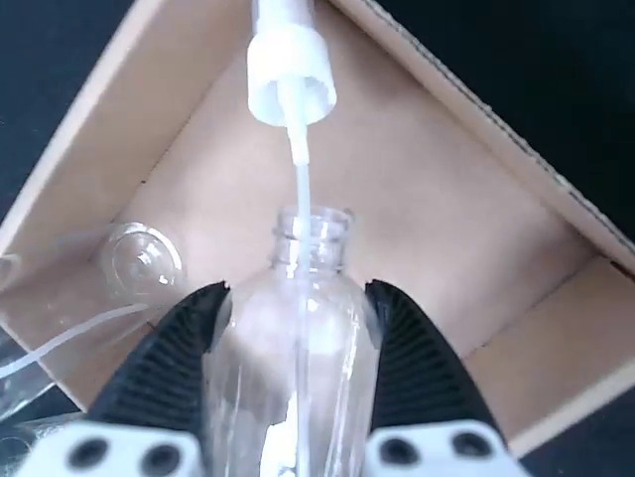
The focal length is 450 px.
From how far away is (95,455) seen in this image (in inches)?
2.89

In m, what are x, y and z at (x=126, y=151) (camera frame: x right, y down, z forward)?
(-0.066, -0.029, 0.161)

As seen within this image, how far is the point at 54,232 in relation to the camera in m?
0.163

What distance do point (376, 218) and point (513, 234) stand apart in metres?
0.046

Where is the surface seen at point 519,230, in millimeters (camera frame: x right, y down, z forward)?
(70, -1, 152)

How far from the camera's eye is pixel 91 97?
0.131 meters

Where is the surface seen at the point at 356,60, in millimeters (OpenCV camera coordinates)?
(15, -57, 149)

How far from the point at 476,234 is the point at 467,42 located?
0.204ft

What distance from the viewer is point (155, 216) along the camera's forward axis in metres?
0.190

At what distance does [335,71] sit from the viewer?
0.152 m

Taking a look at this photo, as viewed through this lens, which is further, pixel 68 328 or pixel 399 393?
pixel 68 328

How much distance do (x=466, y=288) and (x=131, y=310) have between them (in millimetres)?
138

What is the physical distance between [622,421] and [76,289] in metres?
0.214

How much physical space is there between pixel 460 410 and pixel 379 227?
8.8 centimetres

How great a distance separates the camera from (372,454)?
74 millimetres

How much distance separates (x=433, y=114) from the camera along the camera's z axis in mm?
148

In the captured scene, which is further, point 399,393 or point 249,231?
point 249,231

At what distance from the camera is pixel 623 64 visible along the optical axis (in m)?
0.133

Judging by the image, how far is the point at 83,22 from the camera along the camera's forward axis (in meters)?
0.176

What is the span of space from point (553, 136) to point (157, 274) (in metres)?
0.160
